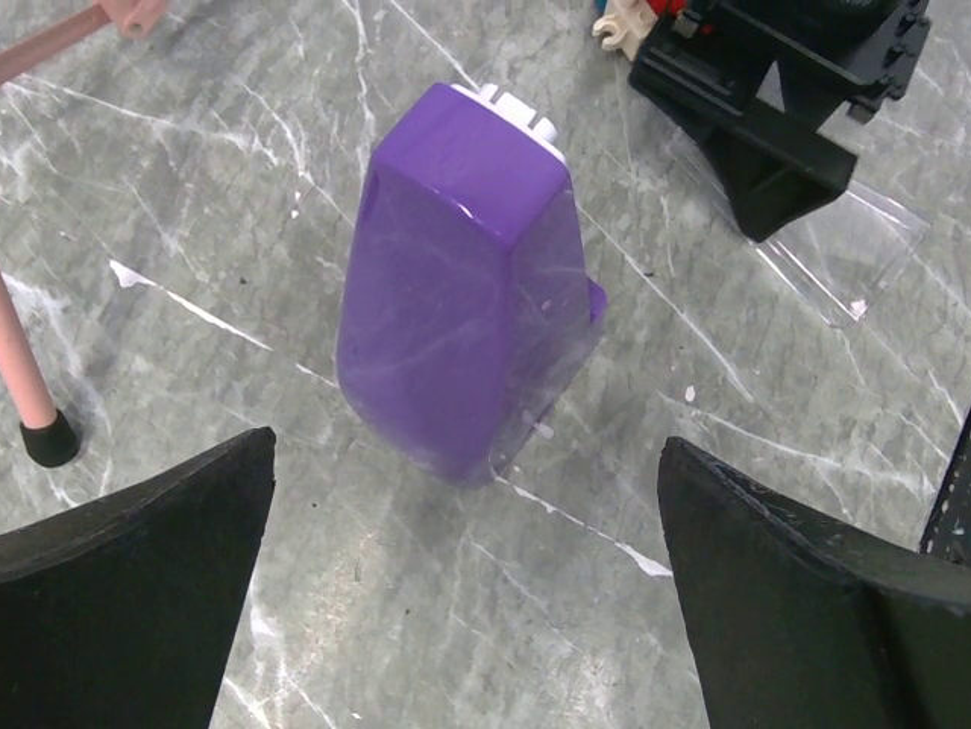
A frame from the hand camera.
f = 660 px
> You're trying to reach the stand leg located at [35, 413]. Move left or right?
Left
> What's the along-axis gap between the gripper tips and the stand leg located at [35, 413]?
3.3 in
